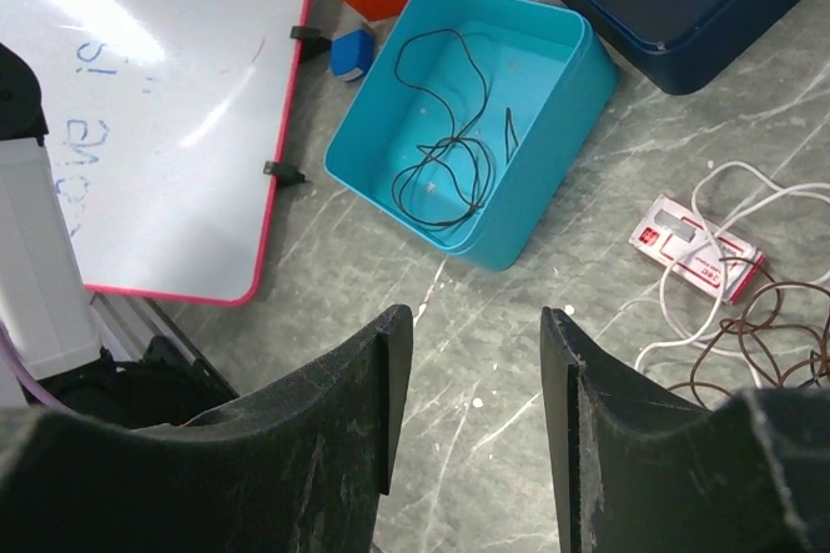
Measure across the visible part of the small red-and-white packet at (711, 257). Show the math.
Real size ≈ 7.2 cm
Edge pixels: (643, 217), (749, 280)
Size in the image = √((749 − 643)² + (280 − 217)²) = 123 px
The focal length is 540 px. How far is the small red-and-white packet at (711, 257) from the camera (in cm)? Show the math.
Distance from the camera = focal length × real size / size in the image = 540 × 7.2 / 123 = 31.6 cm
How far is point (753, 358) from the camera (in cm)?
30.3
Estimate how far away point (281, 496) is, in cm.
6.1
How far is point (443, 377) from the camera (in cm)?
40.9
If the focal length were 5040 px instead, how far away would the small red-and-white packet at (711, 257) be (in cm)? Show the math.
Distance from the camera = focal length × real size / size in the image = 5040 × 7.2 / 123 = 295.0 cm
